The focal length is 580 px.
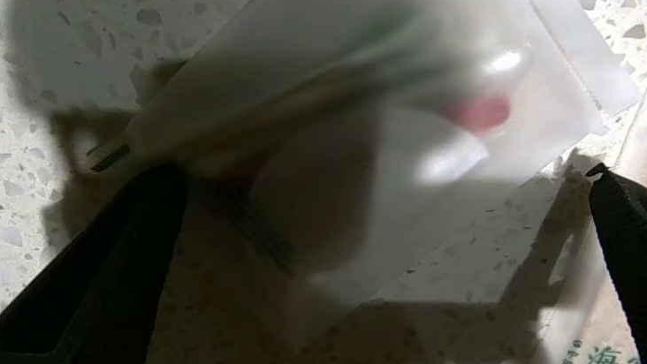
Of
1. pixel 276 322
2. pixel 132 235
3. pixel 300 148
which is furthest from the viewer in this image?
pixel 276 322

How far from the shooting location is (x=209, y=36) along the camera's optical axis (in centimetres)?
11.9

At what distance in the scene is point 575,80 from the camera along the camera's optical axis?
0.392 ft

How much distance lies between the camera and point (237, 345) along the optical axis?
0.145 metres

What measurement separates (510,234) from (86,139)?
0.098 meters

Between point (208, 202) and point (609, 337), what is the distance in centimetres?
10.7

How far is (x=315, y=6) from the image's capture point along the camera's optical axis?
0.110 metres

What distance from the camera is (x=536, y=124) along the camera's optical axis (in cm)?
11.9

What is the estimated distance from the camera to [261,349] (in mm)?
146

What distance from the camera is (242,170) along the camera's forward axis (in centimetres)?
12.5

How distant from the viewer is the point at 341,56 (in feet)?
0.359

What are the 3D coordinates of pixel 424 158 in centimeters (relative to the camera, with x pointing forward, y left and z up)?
(11.6, -2.0, 0.5)

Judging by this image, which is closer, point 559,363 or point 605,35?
point 605,35

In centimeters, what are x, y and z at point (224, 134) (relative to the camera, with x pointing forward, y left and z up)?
(12.0, 2.0, 1.0)

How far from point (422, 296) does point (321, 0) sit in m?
0.074

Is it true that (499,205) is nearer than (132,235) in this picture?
No

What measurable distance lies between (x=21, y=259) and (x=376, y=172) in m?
0.085
